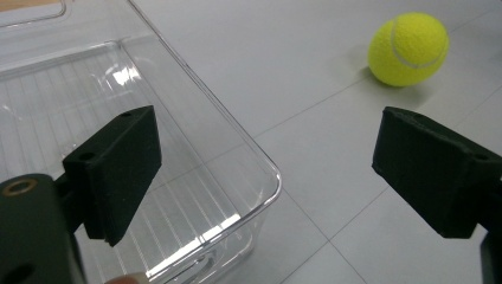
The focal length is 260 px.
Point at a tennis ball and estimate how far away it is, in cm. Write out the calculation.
Position in the image: (410, 42)
Edge pixels: (393, 19), (423, 80)
Size in pixels = sqrt((423 - 393)^2 + (80 - 19)^2) = 68 px
Actual size ≈ 6.2 cm
Depth = focal length * actual size / size in pixels = 260 * 6.2 / 68 = 23.7 cm
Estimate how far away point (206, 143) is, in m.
0.198
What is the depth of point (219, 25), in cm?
30.8
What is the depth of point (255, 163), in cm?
19.2
